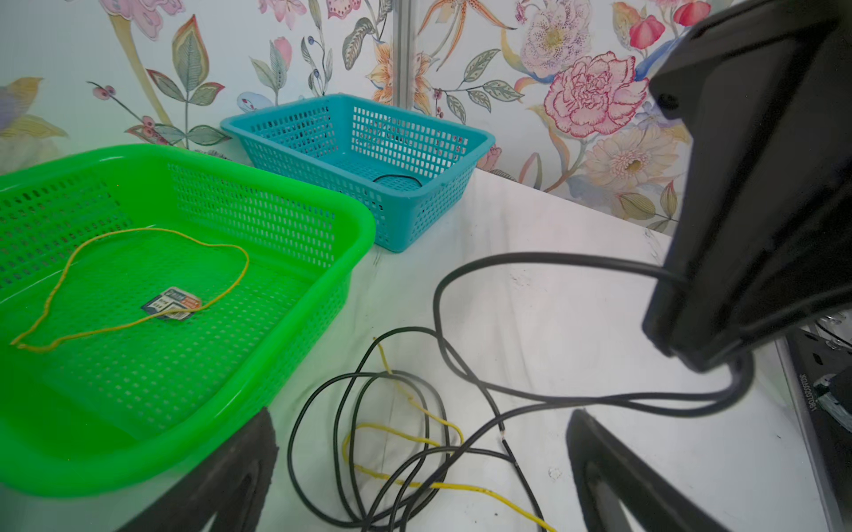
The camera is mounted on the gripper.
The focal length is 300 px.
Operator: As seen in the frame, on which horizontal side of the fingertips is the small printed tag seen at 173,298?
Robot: left
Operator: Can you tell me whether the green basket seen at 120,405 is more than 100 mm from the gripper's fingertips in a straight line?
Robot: yes
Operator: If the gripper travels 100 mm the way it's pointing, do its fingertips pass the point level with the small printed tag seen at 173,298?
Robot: no
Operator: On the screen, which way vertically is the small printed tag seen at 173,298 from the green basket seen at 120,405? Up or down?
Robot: up
